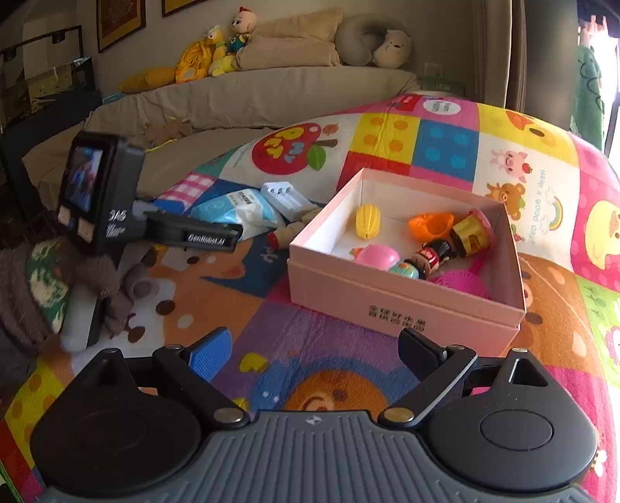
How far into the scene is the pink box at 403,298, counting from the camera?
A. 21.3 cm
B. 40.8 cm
A. 21.3 cm
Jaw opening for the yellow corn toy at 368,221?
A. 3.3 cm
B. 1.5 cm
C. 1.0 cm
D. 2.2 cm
A. 3.3 cm
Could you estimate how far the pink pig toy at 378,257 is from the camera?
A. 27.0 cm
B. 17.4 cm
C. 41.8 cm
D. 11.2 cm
A. 27.0 cm
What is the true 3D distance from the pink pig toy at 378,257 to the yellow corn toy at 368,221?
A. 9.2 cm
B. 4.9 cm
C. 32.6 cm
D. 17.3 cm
A. 9.2 cm
